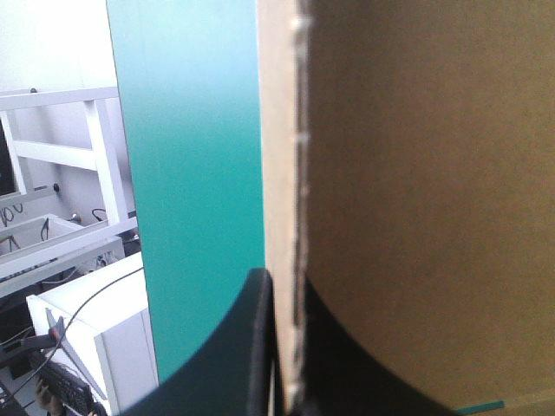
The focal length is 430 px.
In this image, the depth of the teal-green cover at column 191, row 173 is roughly 40.0 cm.
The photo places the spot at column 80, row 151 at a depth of 198.7 cm.
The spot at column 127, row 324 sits 125.4 cm from the camera.
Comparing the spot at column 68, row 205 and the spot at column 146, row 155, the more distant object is the spot at column 68, row 205.
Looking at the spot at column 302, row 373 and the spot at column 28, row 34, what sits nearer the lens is the spot at column 302, row 373.
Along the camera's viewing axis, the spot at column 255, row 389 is 6.5 cm out.
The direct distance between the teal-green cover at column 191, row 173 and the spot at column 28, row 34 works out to 241.0 cm.
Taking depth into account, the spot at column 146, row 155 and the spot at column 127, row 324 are 96.9 cm apart.
